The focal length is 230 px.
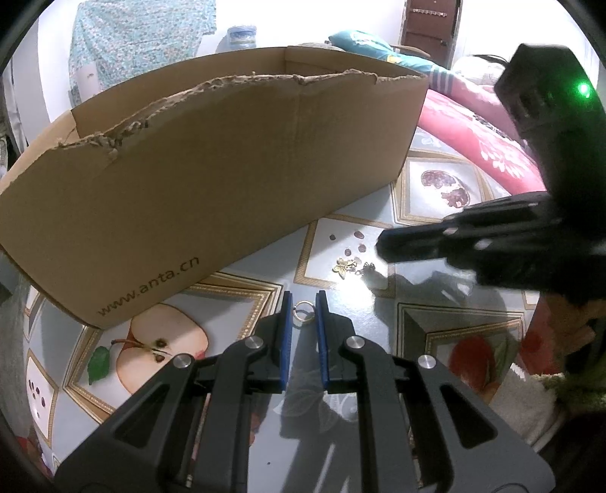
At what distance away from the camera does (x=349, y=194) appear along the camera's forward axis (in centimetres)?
18.4

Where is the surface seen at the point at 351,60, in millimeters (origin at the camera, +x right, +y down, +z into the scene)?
(49, -190, 187)

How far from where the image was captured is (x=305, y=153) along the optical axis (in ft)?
0.399

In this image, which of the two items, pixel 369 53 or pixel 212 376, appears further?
pixel 369 53

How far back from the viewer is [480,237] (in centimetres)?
8.6

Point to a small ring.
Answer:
(304, 313)

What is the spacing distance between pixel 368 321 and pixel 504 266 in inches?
3.32

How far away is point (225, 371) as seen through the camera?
0.208 feet

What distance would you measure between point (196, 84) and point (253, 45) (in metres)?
1.925

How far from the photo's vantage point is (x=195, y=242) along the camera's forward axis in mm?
116

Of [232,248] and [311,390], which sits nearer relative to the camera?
[311,390]

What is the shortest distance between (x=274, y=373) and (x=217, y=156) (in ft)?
0.287

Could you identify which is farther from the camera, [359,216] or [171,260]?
[359,216]

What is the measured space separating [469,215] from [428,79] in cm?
12.0

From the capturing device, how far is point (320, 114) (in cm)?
10.7

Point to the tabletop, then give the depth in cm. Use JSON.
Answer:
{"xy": [341, 412], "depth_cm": 9.5}

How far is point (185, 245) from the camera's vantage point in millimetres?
112

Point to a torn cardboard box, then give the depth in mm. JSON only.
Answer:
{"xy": [212, 182], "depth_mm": 98}

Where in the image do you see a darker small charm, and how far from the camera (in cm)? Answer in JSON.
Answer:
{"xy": [368, 267], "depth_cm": 15.5}

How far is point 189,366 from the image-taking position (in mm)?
63

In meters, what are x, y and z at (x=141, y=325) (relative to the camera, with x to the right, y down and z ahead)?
(-0.104, 0.054, 0.115)
